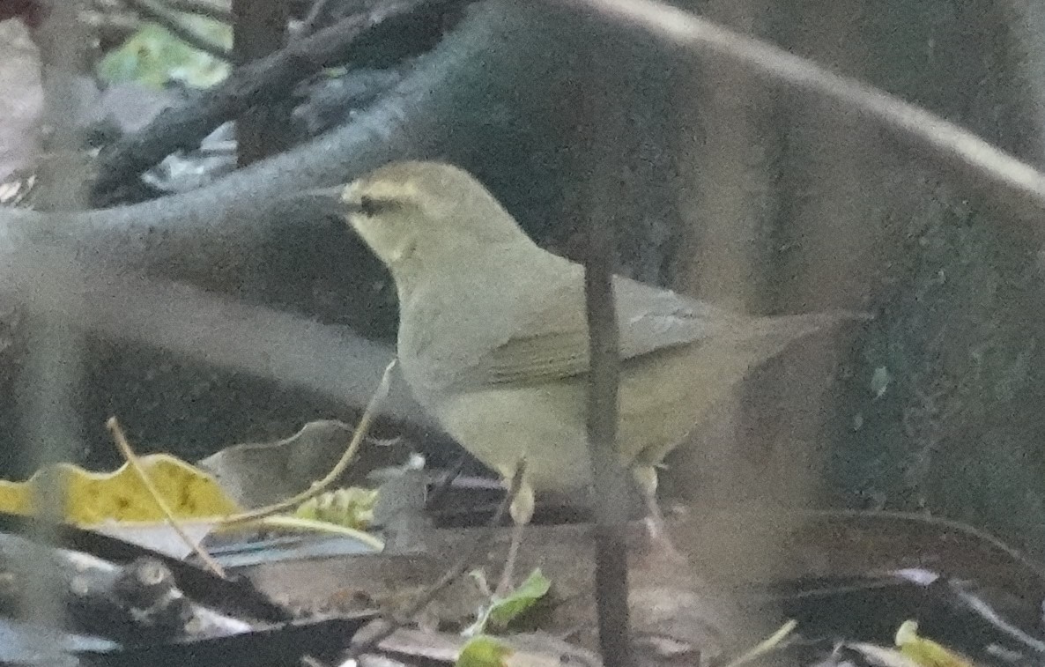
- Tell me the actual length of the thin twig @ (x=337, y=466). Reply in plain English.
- Approximately 5.6 centimeters.
